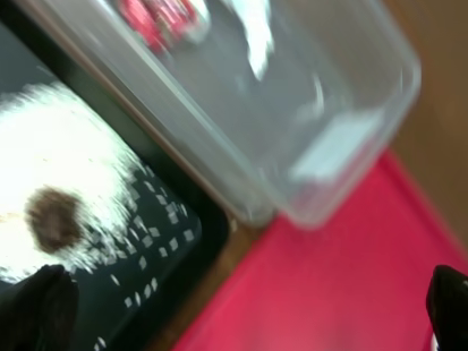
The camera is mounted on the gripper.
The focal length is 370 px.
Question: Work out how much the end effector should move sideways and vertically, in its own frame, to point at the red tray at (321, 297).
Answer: right 2.7 inches / down 8.7 inches

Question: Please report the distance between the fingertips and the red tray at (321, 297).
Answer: 12.0 inches

